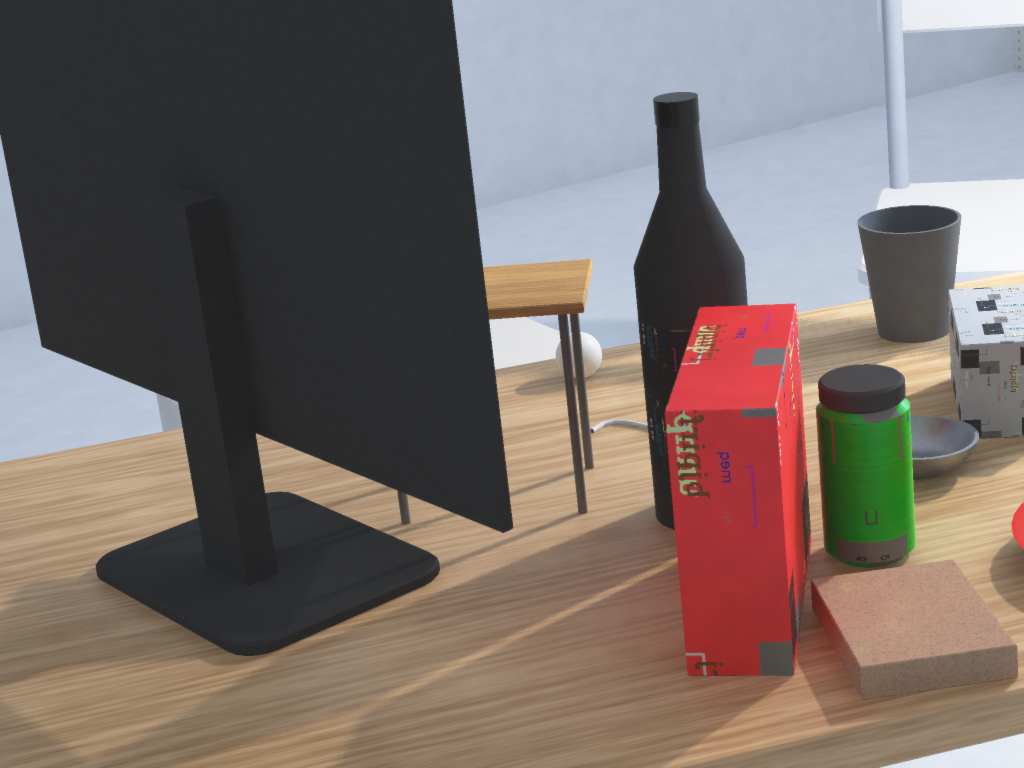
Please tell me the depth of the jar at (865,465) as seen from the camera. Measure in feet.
From the viewpoint of this photo, the jar at (865,465) is 4 feet away.
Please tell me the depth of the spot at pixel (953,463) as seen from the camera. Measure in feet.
From the viewpoint of this photo, the spot at pixel (953,463) is 5 feet away.
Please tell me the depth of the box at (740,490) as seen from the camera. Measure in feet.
From the viewpoint of this photo, the box at (740,490) is 4 feet away.
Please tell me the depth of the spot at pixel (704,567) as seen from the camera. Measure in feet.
From the viewpoint of this photo, the spot at pixel (704,567) is 4 feet away.
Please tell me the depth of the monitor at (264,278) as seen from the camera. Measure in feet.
From the viewpoint of this photo, the monitor at (264,278) is 4 feet away.
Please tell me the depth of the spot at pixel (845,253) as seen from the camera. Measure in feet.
From the viewpoint of this photo, the spot at pixel (845,253) is 14 feet away.
